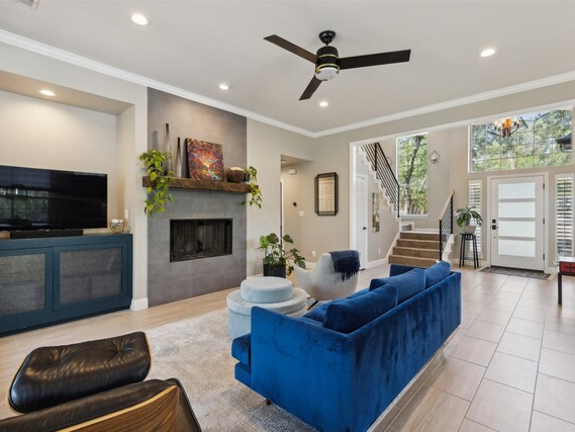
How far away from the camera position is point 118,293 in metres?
3.68

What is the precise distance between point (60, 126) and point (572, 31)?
5.82m

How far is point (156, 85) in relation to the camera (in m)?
3.94

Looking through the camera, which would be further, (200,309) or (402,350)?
(200,309)

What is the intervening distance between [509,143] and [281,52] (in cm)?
631

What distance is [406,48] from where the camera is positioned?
10.5 ft

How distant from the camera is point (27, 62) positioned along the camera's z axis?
3.00m

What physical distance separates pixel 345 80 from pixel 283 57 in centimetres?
98

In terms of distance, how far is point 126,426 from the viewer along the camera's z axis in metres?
0.68

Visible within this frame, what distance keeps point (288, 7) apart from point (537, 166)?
6.65 m

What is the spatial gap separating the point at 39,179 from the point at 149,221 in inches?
48.9

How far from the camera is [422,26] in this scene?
2.81 meters

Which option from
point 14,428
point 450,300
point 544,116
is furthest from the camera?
point 544,116

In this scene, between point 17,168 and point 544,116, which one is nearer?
point 17,168

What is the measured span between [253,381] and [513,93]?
495 centimetres

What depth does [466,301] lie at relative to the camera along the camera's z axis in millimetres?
4202

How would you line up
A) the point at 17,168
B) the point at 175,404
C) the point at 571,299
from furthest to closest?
1. the point at 571,299
2. the point at 17,168
3. the point at 175,404

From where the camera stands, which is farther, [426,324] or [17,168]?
[17,168]

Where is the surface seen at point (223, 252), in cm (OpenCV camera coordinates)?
(-108, 61, 487)

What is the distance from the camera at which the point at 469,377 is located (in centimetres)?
231

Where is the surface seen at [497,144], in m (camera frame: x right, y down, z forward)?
(4.93, -1.68, 6.96)

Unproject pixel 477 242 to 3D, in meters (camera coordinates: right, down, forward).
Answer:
(4.51, 0.63, 7.04)

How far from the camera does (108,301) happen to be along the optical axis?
3601mm
